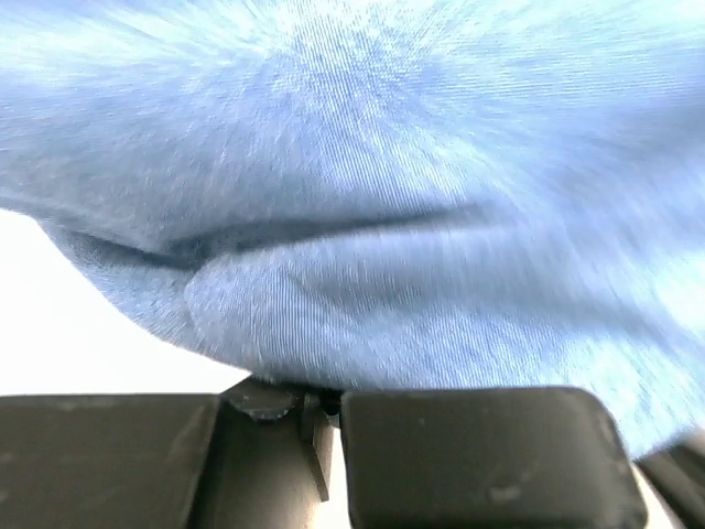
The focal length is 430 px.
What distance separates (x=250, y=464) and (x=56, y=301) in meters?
0.22

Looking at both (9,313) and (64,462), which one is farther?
(9,313)

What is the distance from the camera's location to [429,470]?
0.03 meters

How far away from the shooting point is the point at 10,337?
209 mm

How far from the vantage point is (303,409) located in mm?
74

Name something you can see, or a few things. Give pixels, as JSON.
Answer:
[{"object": "pillowcase", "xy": [386, 165]}]

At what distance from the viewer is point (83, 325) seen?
21.7 cm

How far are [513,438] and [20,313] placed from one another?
0.829ft

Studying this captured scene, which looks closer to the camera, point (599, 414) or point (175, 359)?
point (599, 414)

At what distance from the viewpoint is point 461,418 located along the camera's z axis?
33 millimetres

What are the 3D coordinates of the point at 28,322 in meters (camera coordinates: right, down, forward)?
(-0.162, 0.026, 0.211)

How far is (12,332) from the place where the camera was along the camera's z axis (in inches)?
8.23

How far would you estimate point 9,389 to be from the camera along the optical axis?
205 millimetres

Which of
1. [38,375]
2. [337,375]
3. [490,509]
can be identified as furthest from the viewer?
[38,375]

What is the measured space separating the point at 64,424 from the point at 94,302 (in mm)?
219

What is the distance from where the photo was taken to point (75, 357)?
0.21 metres

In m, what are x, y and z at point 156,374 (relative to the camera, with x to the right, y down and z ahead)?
(-0.103, 0.053, 0.221)
